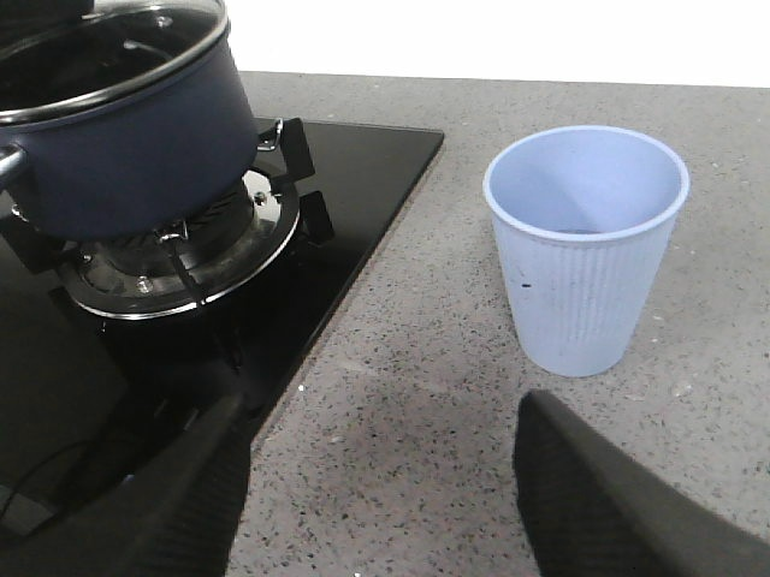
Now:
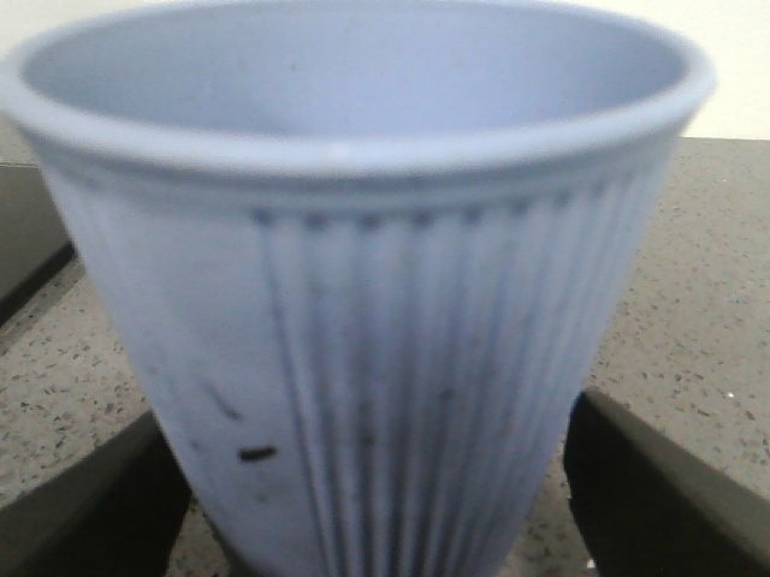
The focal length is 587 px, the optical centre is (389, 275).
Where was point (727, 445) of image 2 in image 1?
[746, 303]
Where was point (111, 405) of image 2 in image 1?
[447, 261]
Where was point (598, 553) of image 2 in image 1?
on the gripper
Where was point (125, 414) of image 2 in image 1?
[454, 265]
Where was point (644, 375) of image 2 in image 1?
[718, 267]
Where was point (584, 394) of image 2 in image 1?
on the gripper
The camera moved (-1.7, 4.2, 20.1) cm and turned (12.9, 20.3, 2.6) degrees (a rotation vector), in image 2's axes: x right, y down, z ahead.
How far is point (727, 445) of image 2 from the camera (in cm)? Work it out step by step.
In image 1: (746, 303)
Lens distortion: small
With the camera's turn undone = (746, 303) rotated by (-12.9, -20.3, -2.6) degrees = (513, 417)
Parallax in x = 513 − 727 = -214 px
Pixels from centre = 513 − 389 = 124 px
Depth = (focal length × move right − pixels from centre × move ahead) ÷ parallax = (587 × (-1.7) − 124 × 20.1) ÷ (-214) = (-997.9 − 2492.4) ÷ (-214) = -3490.3 ÷ (-214) = 16.3 cm
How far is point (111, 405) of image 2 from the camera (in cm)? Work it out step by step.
In image 1: (447, 261)
Lens distortion: small
With the camera's turn undone = (447, 261) rotated by (-12.9, -20.3, -2.6) degrees = (236, 400)
Parallax in x = 236 − 111 = 125 px
Pixels from centre = 236 − 389 = -153 px
Depth = (focal length × move right − pixels from centre × move ahead) ÷ parallax = (587 × (-1.7) − (-153) × 20.1) ÷ 125 = (-997.9 − (-3075.3)) ÷ 125 = 2077.4 ÷ 125 = 16.6 cm
